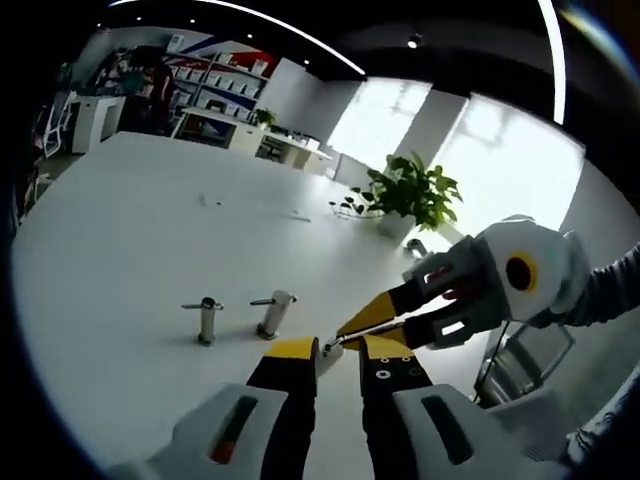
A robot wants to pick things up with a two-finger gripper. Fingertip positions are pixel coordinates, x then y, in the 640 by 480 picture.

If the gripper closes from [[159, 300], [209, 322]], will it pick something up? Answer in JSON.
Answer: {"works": false, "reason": "finger_hits_object"}

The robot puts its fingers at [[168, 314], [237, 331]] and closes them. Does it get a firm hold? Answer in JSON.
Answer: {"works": true}

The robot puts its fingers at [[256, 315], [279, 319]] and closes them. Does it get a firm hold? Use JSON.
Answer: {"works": false, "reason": "too_narrow"}

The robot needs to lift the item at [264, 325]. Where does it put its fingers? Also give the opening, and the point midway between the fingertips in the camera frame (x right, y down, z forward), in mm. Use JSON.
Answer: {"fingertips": [[233, 305], [300, 315]], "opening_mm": 78, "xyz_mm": [-72, 73, 216]}

